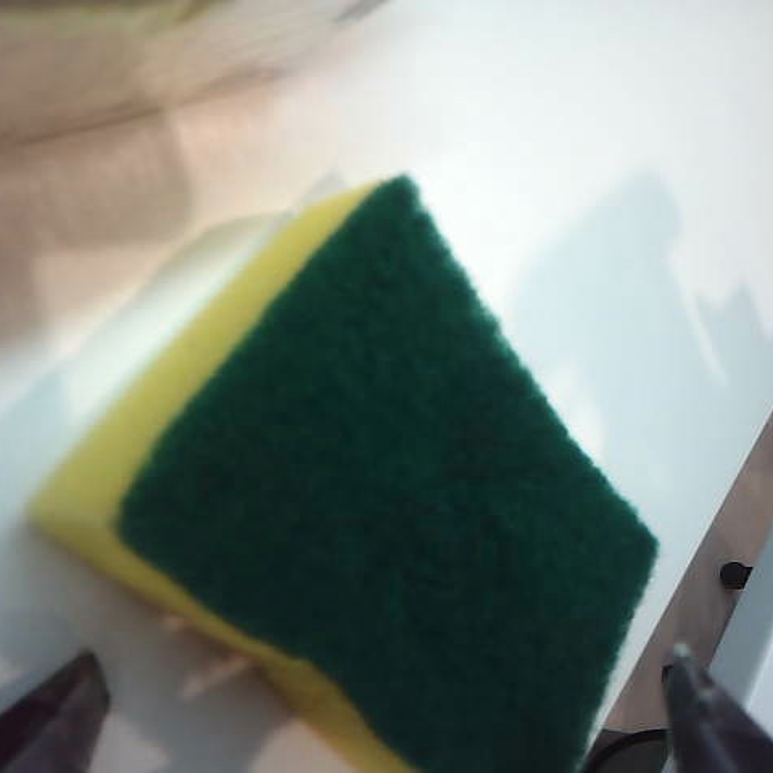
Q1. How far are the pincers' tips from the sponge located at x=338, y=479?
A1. That's about 0.027 m.

